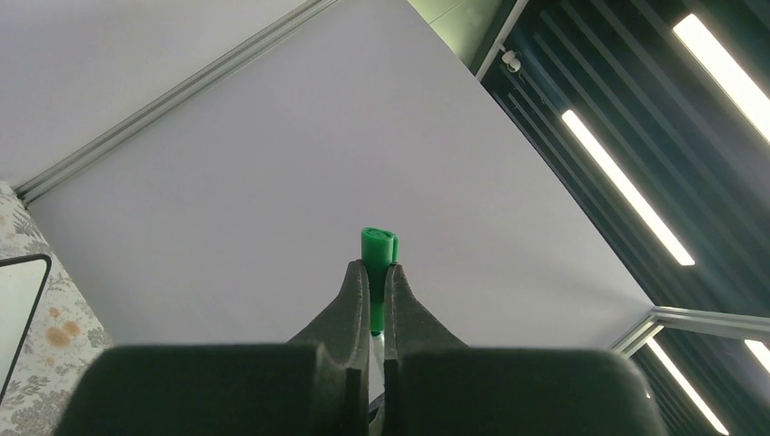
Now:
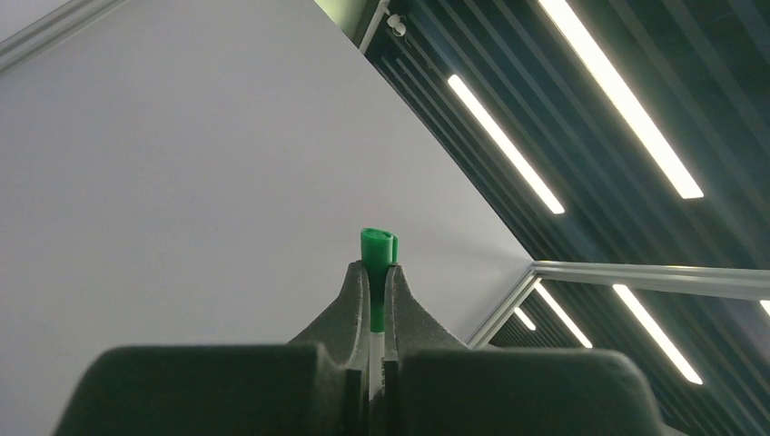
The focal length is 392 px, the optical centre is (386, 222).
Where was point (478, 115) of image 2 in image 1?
[594, 152]
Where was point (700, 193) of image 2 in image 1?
out of view
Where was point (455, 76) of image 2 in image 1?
[570, 112]
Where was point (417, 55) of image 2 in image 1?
[530, 91]
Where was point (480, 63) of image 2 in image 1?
[600, 97]
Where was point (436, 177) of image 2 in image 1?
[547, 205]
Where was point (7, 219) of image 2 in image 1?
[177, 211]
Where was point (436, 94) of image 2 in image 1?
[548, 129]
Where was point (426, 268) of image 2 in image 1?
[529, 297]
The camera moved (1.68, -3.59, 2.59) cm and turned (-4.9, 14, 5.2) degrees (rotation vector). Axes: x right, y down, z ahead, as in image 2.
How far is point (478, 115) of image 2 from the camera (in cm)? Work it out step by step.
Match in image 1: (594, 152)
Lens distortion: small
Without the rotation = (594, 152) rotated by (4.9, -14, -5.2) degrees = (478, 111)
Shift in y = 111 − 115 = -4 px, too small to triangulate
Depth by eye ≈ 270.6 cm
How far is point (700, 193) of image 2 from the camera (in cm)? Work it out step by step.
Match in image 1: out of view, so can't triangulate
Depth by eye ≈ 206.1 cm
